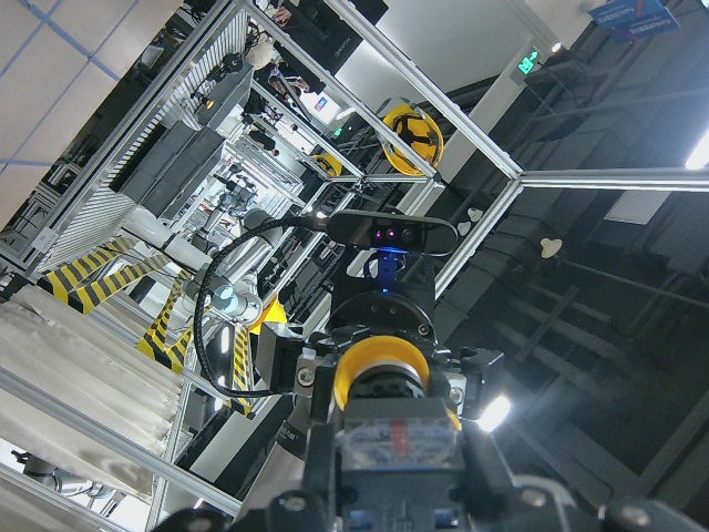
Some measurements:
| less depth (the cap at (381, 370) vs the spot at pixel (7, 164)) | the cap at (381, 370) |
| farther from camera (the spot at pixel (507, 197) vs the spot at pixel (127, 480)) | the spot at pixel (127, 480) |
| the spot at pixel (76, 88) distance from viewpoint | 967 mm |
| distance camera to the spot at pixel (384, 316) | 306 mm |
| the spot at pixel (157, 135) camera distance | 1977 mm |
| depth to the spot at pixel (424, 221) | 333 mm |
